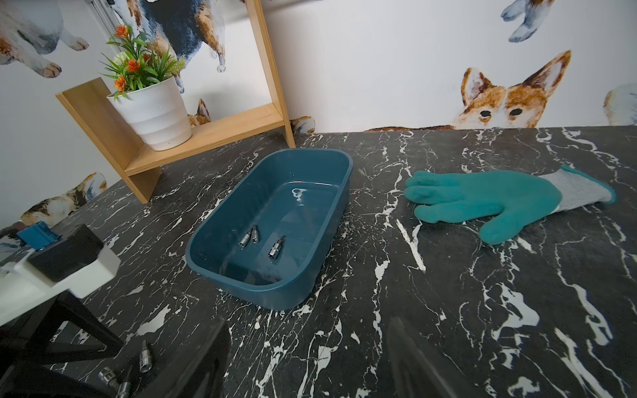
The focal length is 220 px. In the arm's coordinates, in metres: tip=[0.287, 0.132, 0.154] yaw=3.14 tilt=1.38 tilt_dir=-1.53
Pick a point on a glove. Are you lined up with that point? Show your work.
Glove: pixel (516, 195)
Going straight down, the gripper lands: below the picture
Offset right in the picture ≈ 0.242 m
Offset up in the picture ≈ 0.185 m
Picture right, in the arm's axes = (cos(yaw), sin(yaw)) = (cos(3.14), sin(3.14)) = (-1.000, 0.002)
Picture up, in the arm's axes = (-sin(yaw), cos(yaw)) = (-0.002, -1.000)
Move = offset right × picture right + offset up × picture up = 0.242 × (-1.000, 0.002) + 0.185 × (-0.002, -1.000) = (-0.242, -0.185) m
Goal = tip + move = (0.287, 0.132) + (-0.242, -0.185) = (0.045, -0.053) m
Length of the move = √((-0.242)² + (-0.185)²) = 0.305 m
Lined up (within 0.02 m)? 0.305 ≥ 0.02, so no
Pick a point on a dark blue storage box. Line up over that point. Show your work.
Dark blue storage box: pixel (290, 196)
Going straight down, the gripper lands: below the picture
Offset right in the picture ≈ -0.065 m
Offset up in the picture ≈ 0.280 m
Picture right, in the arm's axes = (cos(yaw), sin(yaw)) = (cos(3.14), sin(3.14)) = (-1.000, 0.002)
Picture up, in the arm's axes = (-sin(yaw), cos(yaw)) = (-0.002, -1.000)
Move = offset right × picture right + offset up × picture up = -0.065 × (-1.000, 0.002) + 0.280 × (-0.002, -1.000) = (0.064, -0.280) m
Goal = tip + move = (0.287, 0.132) + (0.064, -0.280) = (0.351, -0.148) m
Length of the move = √(0.064² + (-0.280)²) = 0.287 m
Lined up before moving (within 0.02 m)? 0.287 ≥ 0.02, so no
